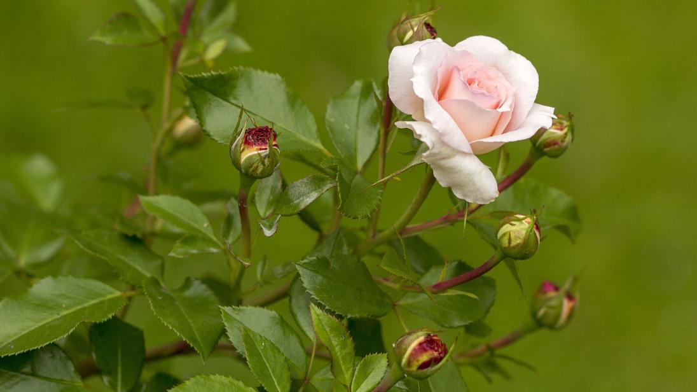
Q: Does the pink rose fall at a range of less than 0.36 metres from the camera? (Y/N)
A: N.
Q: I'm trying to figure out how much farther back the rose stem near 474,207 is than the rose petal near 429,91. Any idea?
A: 0.094 metres.
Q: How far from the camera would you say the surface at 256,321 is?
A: 0.490 metres.
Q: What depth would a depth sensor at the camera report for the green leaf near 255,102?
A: 0.525 metres.
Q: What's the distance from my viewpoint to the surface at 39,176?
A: 0.775 metres.
